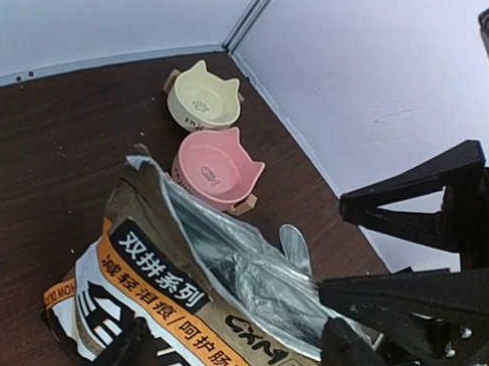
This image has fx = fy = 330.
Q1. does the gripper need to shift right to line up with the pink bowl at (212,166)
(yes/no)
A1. No

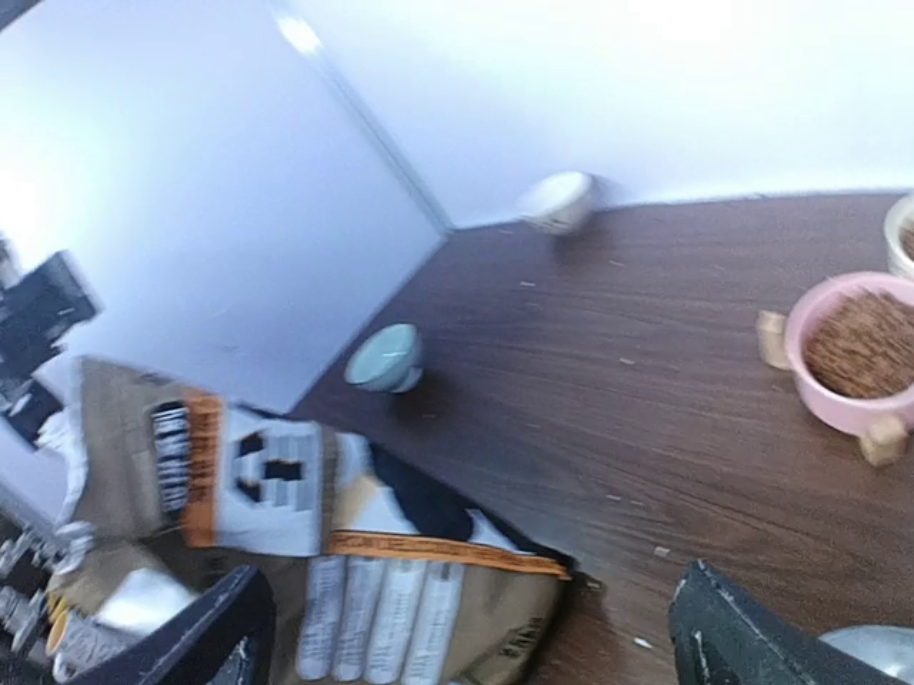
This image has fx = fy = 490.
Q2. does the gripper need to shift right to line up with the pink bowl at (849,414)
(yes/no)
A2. Yes

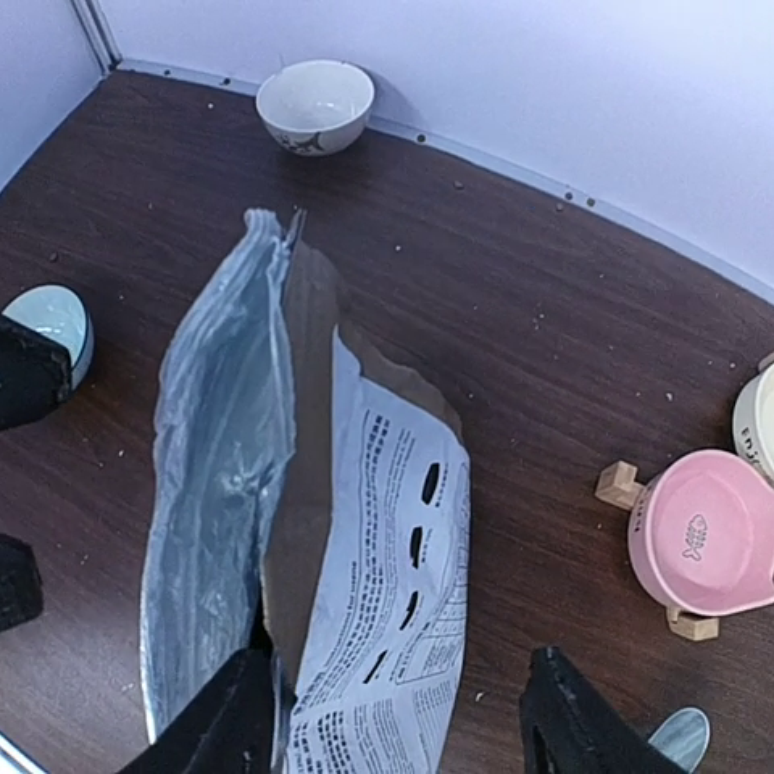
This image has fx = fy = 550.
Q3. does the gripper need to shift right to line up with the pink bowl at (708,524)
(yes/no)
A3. Yes

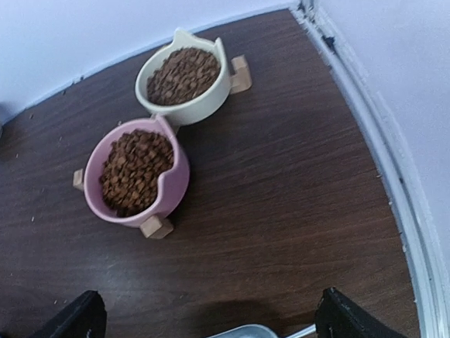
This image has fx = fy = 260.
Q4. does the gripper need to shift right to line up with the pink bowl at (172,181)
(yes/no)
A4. No

